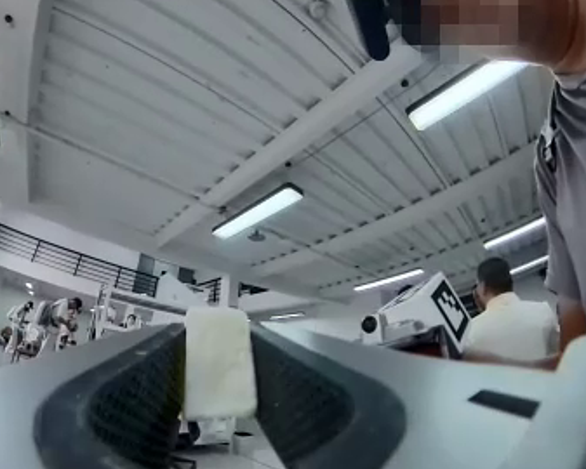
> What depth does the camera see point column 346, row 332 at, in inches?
259.0 inches.
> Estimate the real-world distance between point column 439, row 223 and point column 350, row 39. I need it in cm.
305.9 centimetres.
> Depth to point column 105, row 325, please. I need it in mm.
2338 millimetres.
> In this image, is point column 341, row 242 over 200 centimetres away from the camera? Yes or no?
Yes.
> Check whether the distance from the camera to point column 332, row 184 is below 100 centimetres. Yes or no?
No.
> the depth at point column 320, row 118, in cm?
179.5 centimetres.
